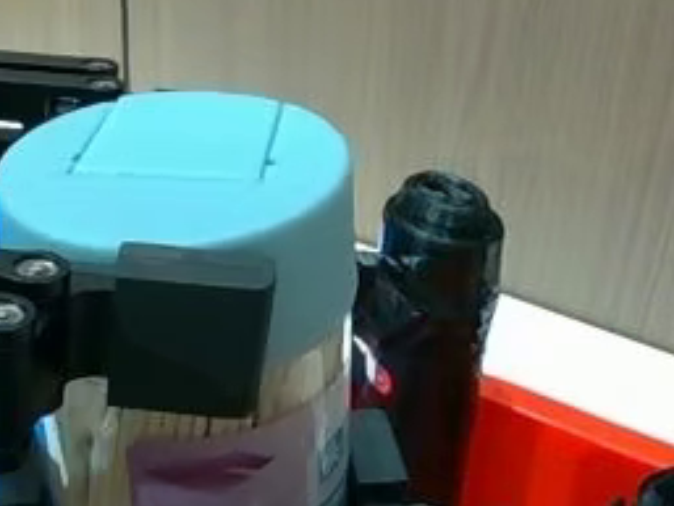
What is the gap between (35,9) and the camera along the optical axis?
681 millimetres

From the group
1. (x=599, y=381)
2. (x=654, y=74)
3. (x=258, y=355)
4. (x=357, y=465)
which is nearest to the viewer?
(x=258, y=355)

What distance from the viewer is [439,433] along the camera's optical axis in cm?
38.8

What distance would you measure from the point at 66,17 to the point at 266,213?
23.59 inches

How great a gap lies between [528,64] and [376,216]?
136 mm

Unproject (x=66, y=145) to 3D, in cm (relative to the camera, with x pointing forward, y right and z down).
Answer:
(13.6, -3.6, -1.4)

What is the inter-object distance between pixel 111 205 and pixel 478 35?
1.461ft

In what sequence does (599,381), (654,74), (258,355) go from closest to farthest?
(258,355)
(654,74)
(599,381)

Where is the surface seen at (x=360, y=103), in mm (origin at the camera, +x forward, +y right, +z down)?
(593, 13, -86)

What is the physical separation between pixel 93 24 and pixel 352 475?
564 mm

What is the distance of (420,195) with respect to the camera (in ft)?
1.182

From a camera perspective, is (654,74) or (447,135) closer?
(654,74)

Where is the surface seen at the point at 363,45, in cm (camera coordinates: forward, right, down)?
(57.5, 1.4, -11.5)

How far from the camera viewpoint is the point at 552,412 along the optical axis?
41.6 cm

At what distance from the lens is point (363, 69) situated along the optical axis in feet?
1.909

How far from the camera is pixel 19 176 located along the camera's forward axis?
0.128m

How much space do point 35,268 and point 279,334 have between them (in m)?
0.032

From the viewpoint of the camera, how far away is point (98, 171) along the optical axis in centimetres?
12.8

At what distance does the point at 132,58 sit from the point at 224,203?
1.854 ft

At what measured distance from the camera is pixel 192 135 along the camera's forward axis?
13.6 centimetres

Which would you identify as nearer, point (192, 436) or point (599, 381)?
point (192, 436)

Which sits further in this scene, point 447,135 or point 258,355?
point 447,135

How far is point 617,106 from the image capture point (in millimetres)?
525
